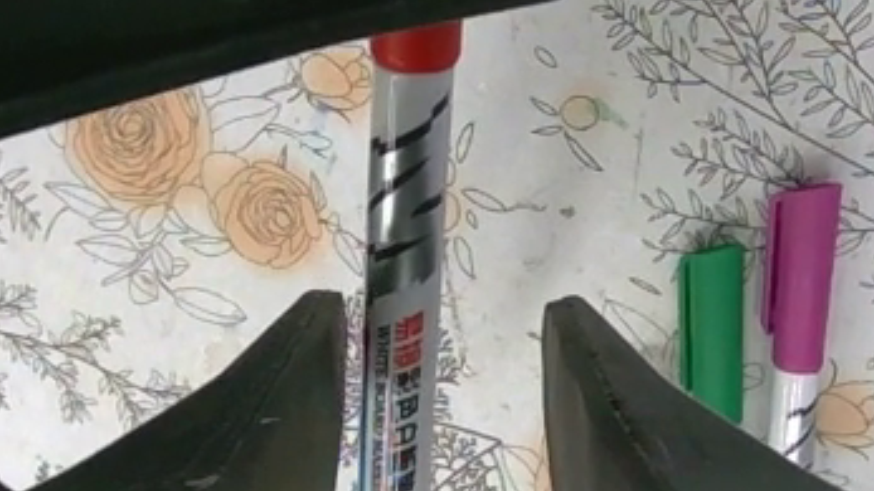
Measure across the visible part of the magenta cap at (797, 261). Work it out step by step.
Actual span ≈ 4.1 cm
Opposite edges: (786, 371), (806, 186)
Span in pixels = sqrt((806 - 786)^2 + (371 - 186)^2) = 186 px
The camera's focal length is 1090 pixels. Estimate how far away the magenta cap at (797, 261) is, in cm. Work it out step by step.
Distance = focal length * actual span / span in pixels = 1090 * 4.1 / 186 = 24.0 cm
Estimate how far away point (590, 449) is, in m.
0.096
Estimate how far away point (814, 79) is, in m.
0.233
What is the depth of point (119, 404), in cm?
29.2
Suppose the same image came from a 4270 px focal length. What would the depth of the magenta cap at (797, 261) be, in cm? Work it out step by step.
Distance = focal length * actual span / span in pixels = 4270 * 4.1 / 186 = 94.1 cm
